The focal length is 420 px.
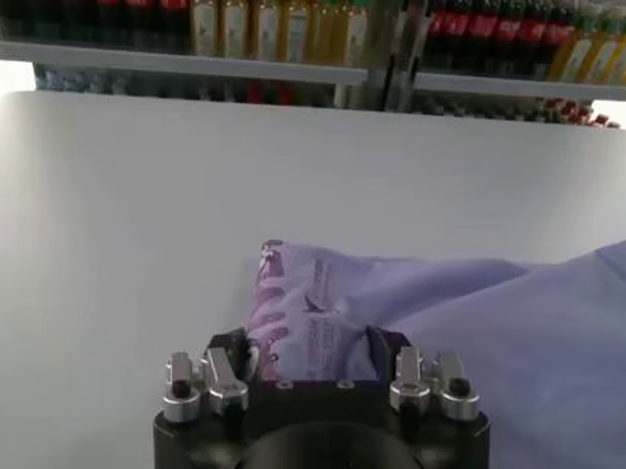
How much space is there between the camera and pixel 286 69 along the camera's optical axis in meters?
1.00

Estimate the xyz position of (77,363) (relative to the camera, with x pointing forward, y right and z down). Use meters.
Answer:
(0.202, -0.119, 0.065)

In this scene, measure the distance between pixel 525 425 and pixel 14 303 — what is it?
280 mm

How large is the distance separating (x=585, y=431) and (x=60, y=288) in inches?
11.48

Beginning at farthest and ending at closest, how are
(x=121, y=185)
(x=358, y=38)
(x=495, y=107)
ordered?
(x=495, y=107)
(x=358, y=38)
(x=121, y=185)

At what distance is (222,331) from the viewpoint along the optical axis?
0.771 ft

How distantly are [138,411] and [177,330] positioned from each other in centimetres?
5.1

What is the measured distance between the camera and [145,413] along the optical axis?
0.19 m

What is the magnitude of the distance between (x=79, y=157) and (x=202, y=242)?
16.9cm

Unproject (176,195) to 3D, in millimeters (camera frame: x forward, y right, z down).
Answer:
(342, -114, -32)

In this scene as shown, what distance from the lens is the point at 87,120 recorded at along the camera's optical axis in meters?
0.43

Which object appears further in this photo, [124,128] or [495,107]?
[495,107]

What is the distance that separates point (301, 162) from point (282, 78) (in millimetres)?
674

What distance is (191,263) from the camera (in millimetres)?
278

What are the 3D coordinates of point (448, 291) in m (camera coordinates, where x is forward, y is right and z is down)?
(0.265, 0.082, 0.035)

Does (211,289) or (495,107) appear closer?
(211,289)

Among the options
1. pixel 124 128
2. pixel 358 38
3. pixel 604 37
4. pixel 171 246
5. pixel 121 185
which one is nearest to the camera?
pixel 171 246

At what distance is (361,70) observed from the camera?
103.7 centimetres

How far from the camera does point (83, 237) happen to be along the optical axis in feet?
0.92

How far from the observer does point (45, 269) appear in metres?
0.25

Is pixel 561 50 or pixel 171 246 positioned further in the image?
pixel 561 50

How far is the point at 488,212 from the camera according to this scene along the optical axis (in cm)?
39.8

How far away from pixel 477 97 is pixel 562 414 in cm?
132.0
